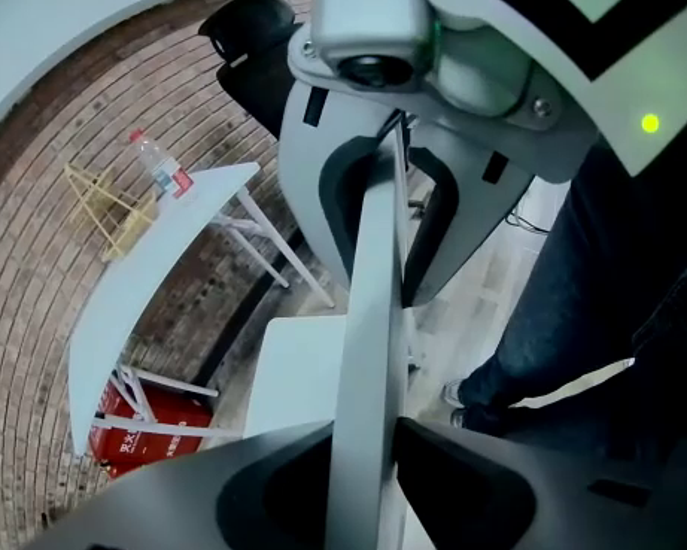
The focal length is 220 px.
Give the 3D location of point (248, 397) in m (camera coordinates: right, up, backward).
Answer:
(-0.489, -0.589, -0.991)

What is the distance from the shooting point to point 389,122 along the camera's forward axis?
80mm

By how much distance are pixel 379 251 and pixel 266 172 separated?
1.228m

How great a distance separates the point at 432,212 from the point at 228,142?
114.7cm

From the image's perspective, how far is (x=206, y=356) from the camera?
3.590 feet

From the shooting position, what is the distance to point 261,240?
4.056 ft

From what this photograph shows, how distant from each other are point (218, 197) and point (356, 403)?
20.85 inches

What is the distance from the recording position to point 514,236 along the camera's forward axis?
0.987 m

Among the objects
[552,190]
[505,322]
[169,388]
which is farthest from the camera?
[552,190]

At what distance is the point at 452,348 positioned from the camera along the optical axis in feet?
2.625

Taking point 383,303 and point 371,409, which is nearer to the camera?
point 371,409

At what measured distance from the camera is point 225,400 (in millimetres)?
1014

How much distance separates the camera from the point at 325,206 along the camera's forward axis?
112mm

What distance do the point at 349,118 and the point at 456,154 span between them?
0.140ft

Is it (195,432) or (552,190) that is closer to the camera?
(195,432)

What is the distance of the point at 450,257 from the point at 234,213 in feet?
3.833

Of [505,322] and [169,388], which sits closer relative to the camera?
[505,322]

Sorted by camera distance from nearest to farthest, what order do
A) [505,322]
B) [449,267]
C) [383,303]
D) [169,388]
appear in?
[383,303], [449,267], [505,322], [169,388]

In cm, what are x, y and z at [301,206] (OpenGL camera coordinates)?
(-2.1, 3.5, -11.5)

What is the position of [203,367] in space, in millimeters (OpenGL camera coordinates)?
(-772, -473, -1076)

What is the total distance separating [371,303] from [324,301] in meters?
0.975

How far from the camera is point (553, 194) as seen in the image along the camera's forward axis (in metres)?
1.065

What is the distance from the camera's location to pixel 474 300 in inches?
34.29
